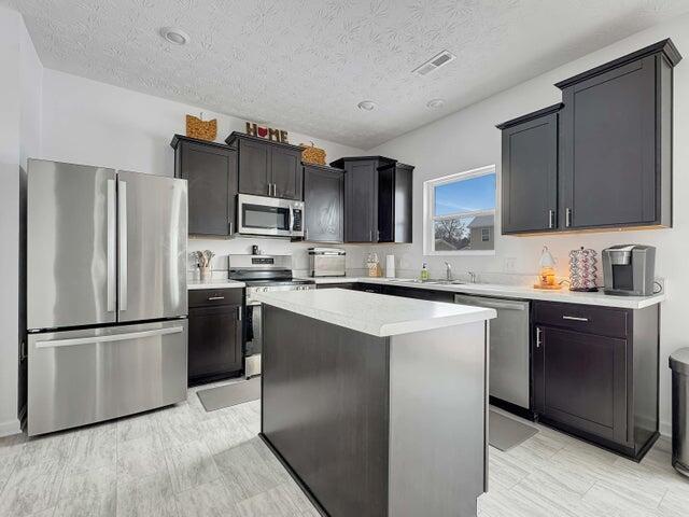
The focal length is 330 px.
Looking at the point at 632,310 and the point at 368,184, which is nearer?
the point at 632,310

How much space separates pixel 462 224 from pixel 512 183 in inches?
38.7

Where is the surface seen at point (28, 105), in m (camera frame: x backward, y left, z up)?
(-2.56, 2.42, 1.18)

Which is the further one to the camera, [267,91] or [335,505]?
[267,91]

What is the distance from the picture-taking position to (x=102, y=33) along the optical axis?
2.47m

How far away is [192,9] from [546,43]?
2.56m

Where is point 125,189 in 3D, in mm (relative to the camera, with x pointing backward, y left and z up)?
(-2438, 1599, 507)

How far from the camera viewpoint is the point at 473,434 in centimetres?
150

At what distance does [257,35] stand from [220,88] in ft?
3.20

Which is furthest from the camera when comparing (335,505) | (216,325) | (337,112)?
(337,112)

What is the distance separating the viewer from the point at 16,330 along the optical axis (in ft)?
7.41

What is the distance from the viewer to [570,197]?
2.51 m

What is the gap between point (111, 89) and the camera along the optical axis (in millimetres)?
3262

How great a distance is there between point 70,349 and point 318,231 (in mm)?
2711

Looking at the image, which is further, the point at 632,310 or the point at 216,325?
the point at 216,325

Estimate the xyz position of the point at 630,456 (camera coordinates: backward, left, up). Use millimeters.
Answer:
(-2012, -1722, -1190)

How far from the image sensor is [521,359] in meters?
2.53

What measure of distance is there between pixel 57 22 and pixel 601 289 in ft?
14.5

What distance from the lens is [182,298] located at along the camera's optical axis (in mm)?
2729

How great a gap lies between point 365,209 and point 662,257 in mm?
2930

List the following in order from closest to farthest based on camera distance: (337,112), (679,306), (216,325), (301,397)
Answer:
1. (301,397)
2. (679,306)
3. (216,325)
4. (337,112)

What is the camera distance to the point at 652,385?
225 centimetres

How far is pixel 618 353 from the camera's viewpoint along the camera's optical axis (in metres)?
2.04
